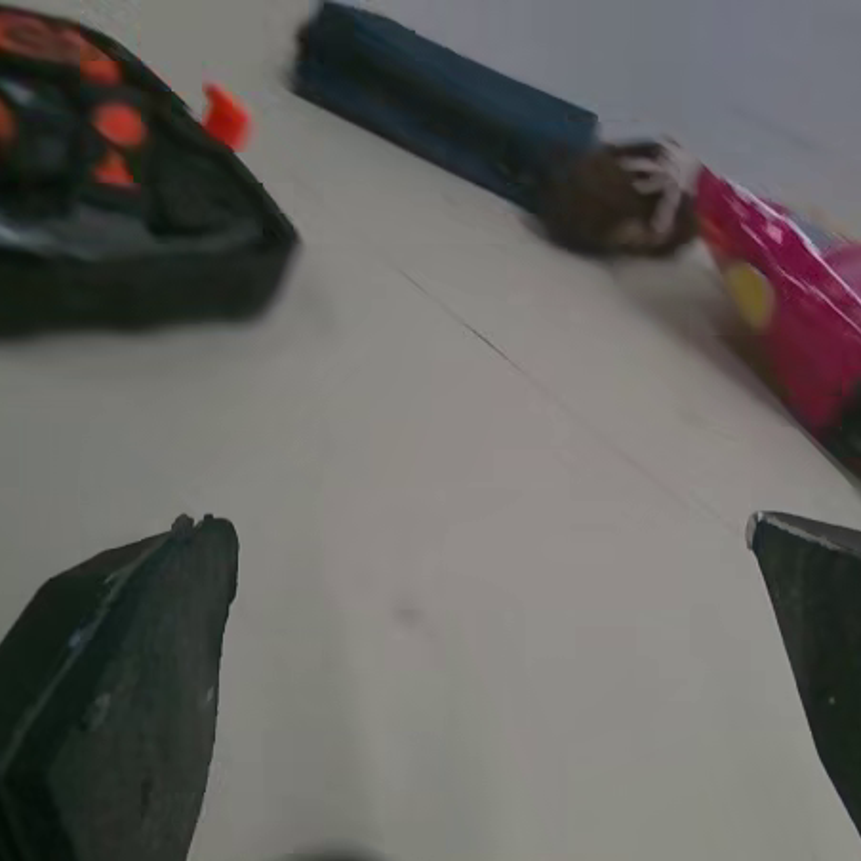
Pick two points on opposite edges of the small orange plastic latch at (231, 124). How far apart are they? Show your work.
True size: about 2.3 cm
Edge pixels: (207, 103), (246, 137)
Size in pixels = sqrt((246 - 207)^2 + (137 - 103)^2) = 52 px
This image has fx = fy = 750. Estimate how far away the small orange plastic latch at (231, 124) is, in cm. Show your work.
Distance from the camera = focal length * true size / size in pixels = 750 * 2.3 / 52 = 33.2 cm
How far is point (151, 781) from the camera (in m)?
0.069
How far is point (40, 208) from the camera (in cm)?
26.0
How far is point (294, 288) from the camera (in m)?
0.322
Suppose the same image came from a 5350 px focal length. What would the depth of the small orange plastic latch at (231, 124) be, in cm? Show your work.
Distance from the camera = focal length * true size / size in pixels = 5350 * 2.3 / 52 = 236.6 cm
